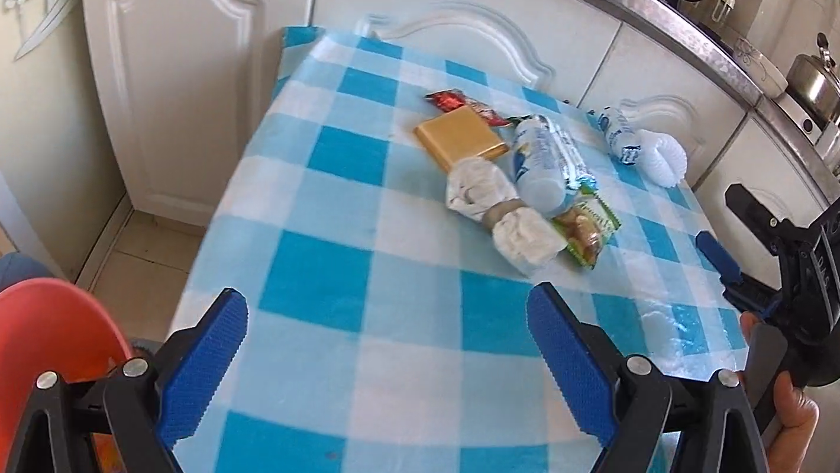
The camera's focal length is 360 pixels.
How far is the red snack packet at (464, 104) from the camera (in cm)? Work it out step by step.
Actual size: about 8.1 cm
Edge pixels: (428, 94), (503, 116)
Apparent size = sqrt((503 - 428)^2 + (116 - 94)^2) = 78 px
Distance = focal length * actual size / apparent size = 360 * 8.1 / 78 = 37.4 cm
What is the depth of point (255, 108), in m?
0.523
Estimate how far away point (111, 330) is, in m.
0.207
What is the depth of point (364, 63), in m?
0.389
